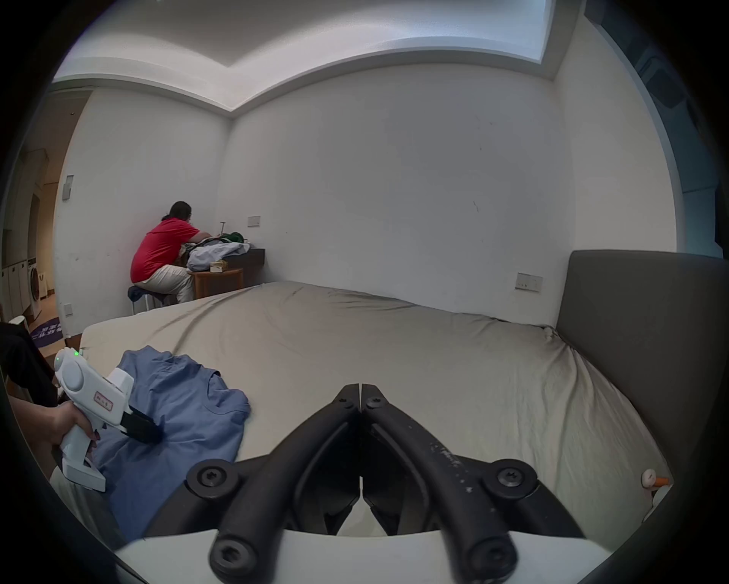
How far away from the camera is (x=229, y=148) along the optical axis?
1786 millimetres

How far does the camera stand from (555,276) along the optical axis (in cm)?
96.1

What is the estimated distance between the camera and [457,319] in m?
1.086

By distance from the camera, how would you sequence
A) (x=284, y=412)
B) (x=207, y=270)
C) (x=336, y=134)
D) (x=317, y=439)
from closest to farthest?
(x=317, y=439) → (x=284, y=412) → (x=207, y=270) → (x=336, y=134)

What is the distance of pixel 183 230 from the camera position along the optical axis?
4.262 ft

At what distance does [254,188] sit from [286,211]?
20.36 inches

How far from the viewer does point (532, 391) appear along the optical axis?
0.458m

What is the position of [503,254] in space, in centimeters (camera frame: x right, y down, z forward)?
(80.8, -22.5, 108.1)

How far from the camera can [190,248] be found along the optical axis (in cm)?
127.3

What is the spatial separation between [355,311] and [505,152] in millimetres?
1323

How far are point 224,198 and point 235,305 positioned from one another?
1.698m

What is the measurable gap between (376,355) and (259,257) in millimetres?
1484

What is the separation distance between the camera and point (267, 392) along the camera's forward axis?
42.5 centimetres

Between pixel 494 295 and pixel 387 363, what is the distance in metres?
0.896

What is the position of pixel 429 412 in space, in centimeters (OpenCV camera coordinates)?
(14.2, 26.4, 41.4)

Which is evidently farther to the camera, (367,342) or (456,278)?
(456,278)

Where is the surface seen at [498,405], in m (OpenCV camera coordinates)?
(0.332, 0.279, 0.422)

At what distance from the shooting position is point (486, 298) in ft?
3.804

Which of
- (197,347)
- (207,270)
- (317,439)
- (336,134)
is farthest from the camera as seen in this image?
(336,134)

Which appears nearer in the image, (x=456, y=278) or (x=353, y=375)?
(x=353, y=375)

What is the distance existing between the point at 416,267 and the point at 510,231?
0.625 metres

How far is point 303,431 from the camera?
0.065 metres

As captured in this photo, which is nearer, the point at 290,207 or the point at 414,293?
the point at 414,293
